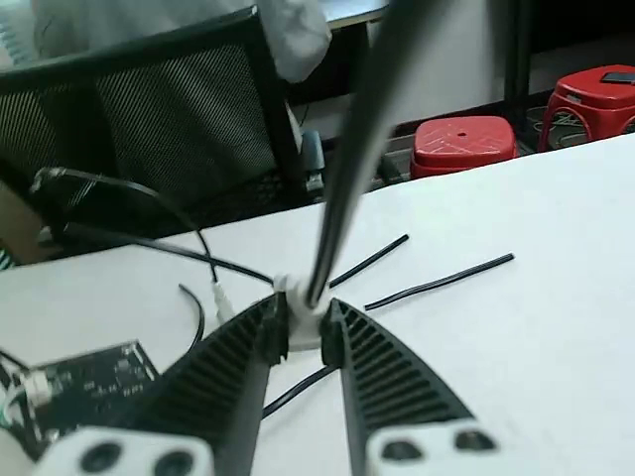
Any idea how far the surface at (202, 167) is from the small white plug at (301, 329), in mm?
579 millimetres

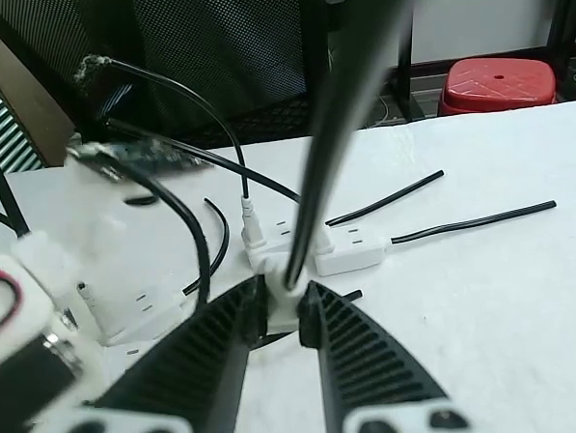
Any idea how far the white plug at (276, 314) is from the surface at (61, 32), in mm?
594 millimetres

